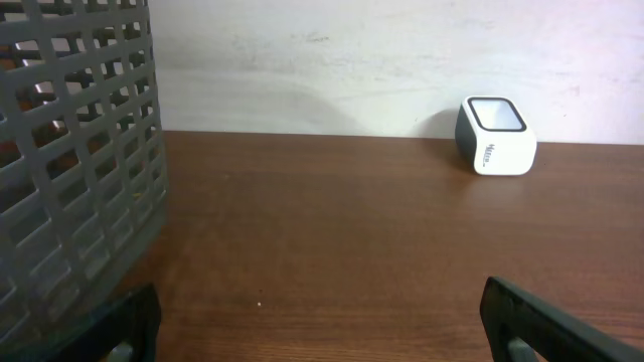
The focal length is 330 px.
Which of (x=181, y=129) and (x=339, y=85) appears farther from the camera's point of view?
(x=181, y=129)

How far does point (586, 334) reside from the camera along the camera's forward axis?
6.4 cm

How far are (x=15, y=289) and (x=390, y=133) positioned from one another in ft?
1.83

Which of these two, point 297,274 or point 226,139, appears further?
point 226,139

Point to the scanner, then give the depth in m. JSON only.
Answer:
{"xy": [495, 136], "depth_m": 0.477}

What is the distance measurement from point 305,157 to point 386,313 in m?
0.32

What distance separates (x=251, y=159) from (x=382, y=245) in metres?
0.28

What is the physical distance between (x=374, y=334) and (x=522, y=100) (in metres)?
0.52

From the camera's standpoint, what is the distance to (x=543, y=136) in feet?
2.00

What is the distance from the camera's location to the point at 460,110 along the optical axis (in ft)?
1.81

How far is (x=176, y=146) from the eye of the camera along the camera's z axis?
0.58 meters

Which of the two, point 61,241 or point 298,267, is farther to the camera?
point 298,267

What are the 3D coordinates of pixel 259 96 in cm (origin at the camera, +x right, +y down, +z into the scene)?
(-12.0, -16.1, 61.1)

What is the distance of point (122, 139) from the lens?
279 millimetres

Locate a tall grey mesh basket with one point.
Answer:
(69, 160)

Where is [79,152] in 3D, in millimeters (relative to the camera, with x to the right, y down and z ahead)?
(-174, -21, 231)

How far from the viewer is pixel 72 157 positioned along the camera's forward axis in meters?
0.23

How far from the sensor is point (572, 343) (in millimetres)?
62

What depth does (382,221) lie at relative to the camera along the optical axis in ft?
1.32
